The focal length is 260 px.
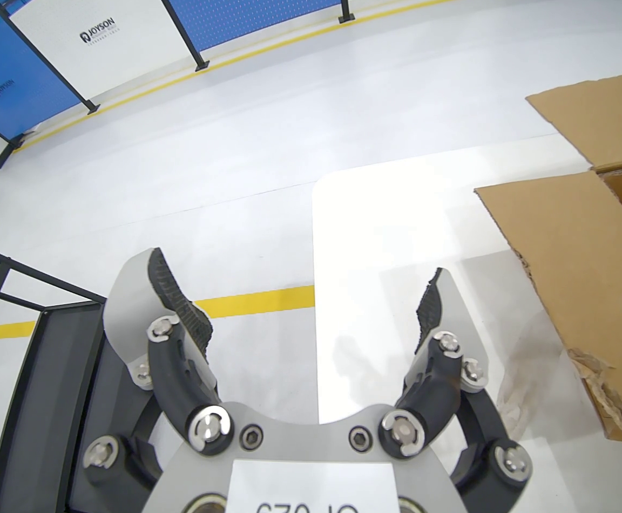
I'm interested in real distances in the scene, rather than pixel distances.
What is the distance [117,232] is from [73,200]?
2.347 feet

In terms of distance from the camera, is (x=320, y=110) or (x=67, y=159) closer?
(x=320, y=110)

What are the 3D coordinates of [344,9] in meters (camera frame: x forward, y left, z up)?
(2.117, -0.291, 2.113)

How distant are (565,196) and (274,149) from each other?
154.8cm

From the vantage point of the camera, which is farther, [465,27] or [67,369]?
[465,27]

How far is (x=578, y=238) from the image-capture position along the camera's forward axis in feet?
0.622

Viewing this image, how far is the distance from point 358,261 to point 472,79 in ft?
5.746

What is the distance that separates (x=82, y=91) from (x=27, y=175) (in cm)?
103.0

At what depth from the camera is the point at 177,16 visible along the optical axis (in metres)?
2.053

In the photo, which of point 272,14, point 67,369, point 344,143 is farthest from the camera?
point 272,14

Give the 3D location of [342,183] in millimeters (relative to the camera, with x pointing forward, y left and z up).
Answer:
(485, -58, 136)

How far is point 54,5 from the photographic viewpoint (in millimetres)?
1800

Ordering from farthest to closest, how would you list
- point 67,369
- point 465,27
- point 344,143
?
1. point 465,27
2. point 344,143
3. point 67,369

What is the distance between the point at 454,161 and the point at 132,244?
1647mm

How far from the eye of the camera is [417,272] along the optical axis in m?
0.378

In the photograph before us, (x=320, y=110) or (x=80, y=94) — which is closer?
(x=320, y=110)

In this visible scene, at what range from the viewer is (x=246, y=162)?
1.569 metres

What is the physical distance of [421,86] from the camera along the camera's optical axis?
60.85 inches

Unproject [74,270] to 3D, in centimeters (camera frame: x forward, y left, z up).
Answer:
(147.3, 144.4, -8.5)

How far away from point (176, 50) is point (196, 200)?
6.109ft

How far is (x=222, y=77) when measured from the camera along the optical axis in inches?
84.99

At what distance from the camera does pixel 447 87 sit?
1499 mm

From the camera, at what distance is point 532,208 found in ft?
0.674
